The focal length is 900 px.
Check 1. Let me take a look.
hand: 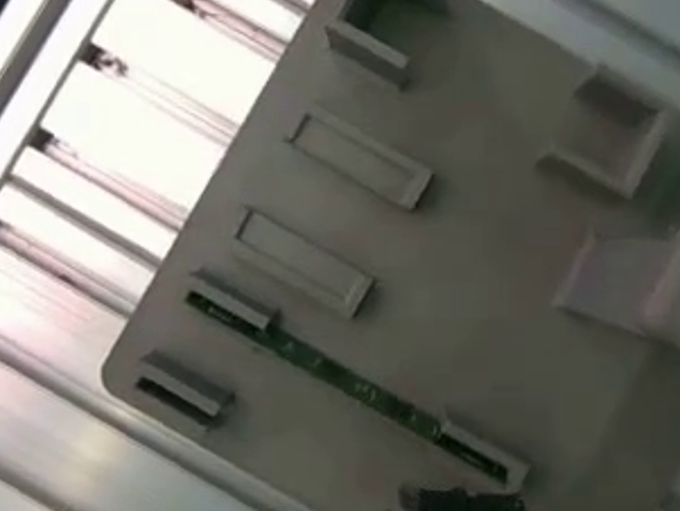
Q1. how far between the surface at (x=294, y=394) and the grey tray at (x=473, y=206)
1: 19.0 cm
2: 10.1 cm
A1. 2

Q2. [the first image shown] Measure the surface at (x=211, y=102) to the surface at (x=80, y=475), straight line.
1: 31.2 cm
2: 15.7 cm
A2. 2

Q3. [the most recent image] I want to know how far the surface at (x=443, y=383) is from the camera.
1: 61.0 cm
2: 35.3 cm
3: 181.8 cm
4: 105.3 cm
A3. 2

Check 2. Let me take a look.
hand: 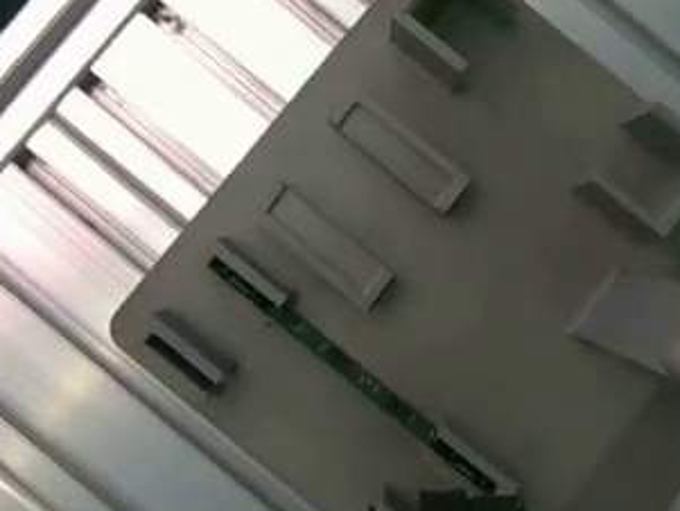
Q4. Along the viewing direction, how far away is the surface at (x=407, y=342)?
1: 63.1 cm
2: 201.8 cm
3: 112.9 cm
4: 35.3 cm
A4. 4

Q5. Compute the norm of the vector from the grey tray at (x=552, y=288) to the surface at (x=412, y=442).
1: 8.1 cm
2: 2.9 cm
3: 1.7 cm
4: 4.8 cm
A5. 1

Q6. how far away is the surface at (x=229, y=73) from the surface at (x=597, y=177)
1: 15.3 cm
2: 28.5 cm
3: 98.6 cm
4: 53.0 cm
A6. 1

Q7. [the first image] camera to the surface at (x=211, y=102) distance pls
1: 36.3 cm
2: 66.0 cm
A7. 1

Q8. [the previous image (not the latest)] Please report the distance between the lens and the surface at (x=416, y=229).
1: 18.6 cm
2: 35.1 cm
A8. 2

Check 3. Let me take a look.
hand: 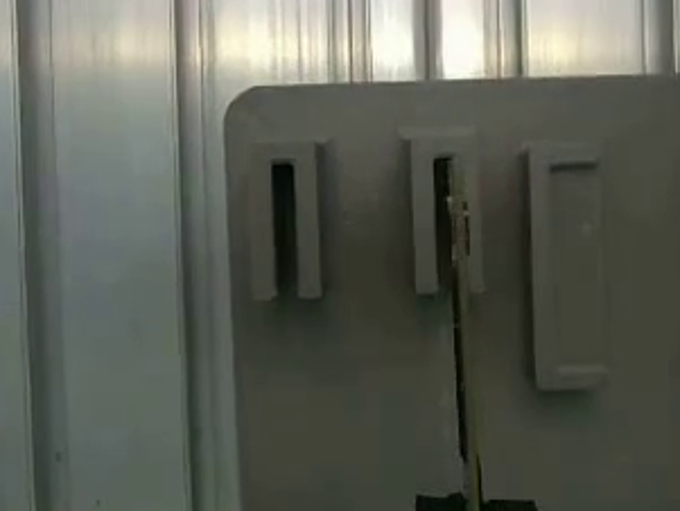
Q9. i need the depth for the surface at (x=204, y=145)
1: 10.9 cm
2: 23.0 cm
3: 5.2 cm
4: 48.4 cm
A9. 2

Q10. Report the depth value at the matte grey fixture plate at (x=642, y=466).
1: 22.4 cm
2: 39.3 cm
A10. 1

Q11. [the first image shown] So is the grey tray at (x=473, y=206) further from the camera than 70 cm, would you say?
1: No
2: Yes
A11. 1

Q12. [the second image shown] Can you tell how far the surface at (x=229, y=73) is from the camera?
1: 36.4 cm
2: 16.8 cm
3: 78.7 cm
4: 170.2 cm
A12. 1

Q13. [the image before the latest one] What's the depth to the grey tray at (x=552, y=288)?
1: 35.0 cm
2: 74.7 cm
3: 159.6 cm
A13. 1

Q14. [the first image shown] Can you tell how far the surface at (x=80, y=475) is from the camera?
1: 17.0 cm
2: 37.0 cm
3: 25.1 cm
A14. 2

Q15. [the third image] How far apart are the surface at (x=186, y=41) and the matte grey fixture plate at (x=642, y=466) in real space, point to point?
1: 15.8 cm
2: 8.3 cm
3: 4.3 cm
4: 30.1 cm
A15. 1

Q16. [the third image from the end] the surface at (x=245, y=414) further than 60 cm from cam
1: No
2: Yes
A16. 1

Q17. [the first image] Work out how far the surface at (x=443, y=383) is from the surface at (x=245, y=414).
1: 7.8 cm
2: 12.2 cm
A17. 1

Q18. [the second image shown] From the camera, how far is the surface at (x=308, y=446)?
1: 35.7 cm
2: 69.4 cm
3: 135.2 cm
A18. 1

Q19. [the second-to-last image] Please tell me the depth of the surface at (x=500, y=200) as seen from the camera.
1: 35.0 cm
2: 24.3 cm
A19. 1

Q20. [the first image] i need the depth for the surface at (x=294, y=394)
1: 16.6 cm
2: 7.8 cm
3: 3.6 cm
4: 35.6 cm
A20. 4

